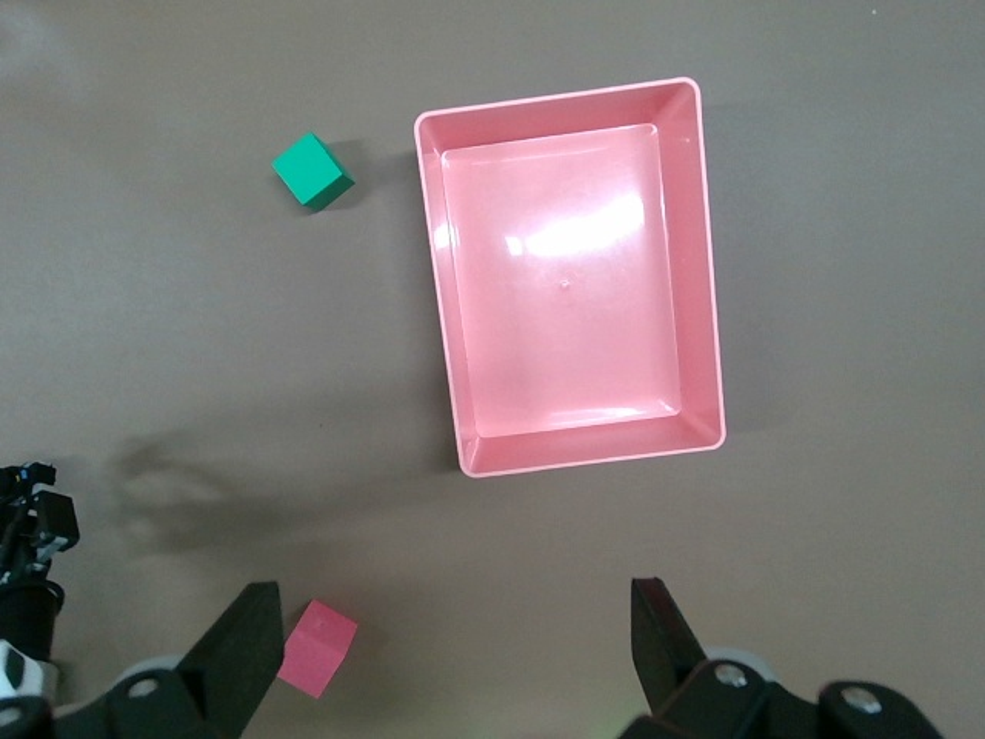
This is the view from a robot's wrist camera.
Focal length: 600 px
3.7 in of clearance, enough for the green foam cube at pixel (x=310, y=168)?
Yes
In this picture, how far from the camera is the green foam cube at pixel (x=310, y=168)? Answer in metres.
0.555 m
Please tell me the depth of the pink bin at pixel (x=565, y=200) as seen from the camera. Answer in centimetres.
60.3 cm
